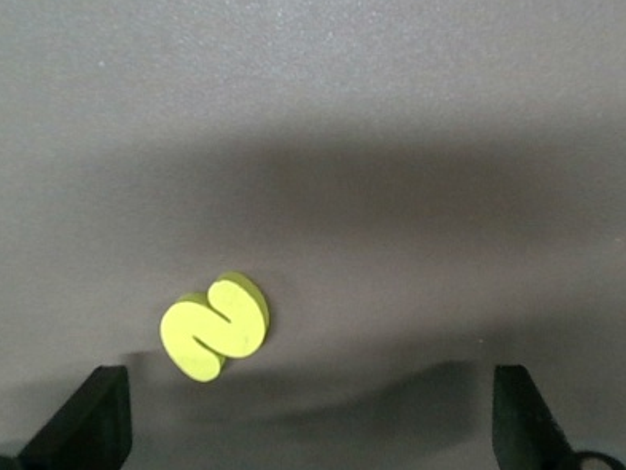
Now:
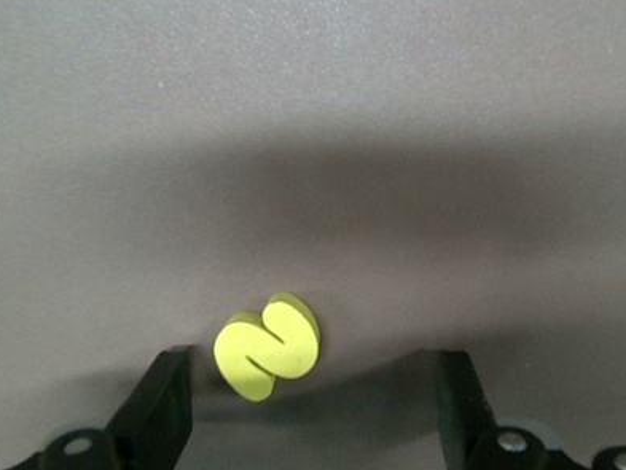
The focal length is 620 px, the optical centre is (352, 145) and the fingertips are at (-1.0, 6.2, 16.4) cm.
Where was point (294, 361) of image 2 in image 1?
[241, 340]
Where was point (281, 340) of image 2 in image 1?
[227, 319]
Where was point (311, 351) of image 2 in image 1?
[258, 329]
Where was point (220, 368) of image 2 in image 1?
[166, 349]
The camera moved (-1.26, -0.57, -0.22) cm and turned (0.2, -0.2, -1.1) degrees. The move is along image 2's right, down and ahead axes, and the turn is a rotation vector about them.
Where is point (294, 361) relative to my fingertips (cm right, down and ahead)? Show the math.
Match in image 1: (241, 340)
Lens distortion: small
Without the rotation = (241, 340) rotated by (-0.2, 0.2, 1.1) degrees = (239, 340)
Parallax in x = 239 - 294 = -55 px
Pixels from centre = 239 - 352 = -113 px
Depth = (focal length × move right - pixels from centre × move ahead) / parallax = (620 × (-1.26) - (-113) × (-0.22)) / (-55) = (-781.2 - 24.86) / (-55) = -806.06 / (-55) = 14.7 cm
Right of the camera = (x - centre x) × depth / focal length = (294 - 352) × 14.7 / 620 = -1.4 cm
Down from the camera = (y - centre y) × depth / focal length = (361 - 145) × 14.7 / 620 = 5.1 cm
Offset = (right, down, depth) - fingertips = (-1.4, 5.1, 14.7) - (-1.0, 6.2, 16.4) = (-0.4, -1.1, -1.7) cm
Would the fingertips close on that exact spot? maybe
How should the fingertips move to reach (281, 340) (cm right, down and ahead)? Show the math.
Match in image 1: (227, 319)
Lens distortion: small
Without the rotation = (227, 319) rotated by (-0.2, 0.2, 1.1) degrees = (226, 319)
Parallax in x = 226 - 281 = -55 px
Pixels from centre = 226 - 352 = -126 px
Depth = (focal length × move right - pixels from centre × move ahead) / parallax = (620 × (-1.26) - (-126) × (-0.22)) / (-55) = (-781.2 - 27.72) / (-55) = -808.92 / (-55) = 14.7 cm
Right of the camera = (x - centre x) × depth / focal length = (281 - 352) × 14.7 / 620 = -1.7 cm
Down from the camera = (y - centre y) × depth / focal length = (340 - 145) × 14.7 / 620 = 4.6 cm
Offset = (right, down, depth) - fingertips = (-1.7, 4.6, 14.7) - (-1.0, 6.2, 16.4) = (-0.7, -1.6, -1.7) cm
Would the fingertips close on that exact spot? maybe
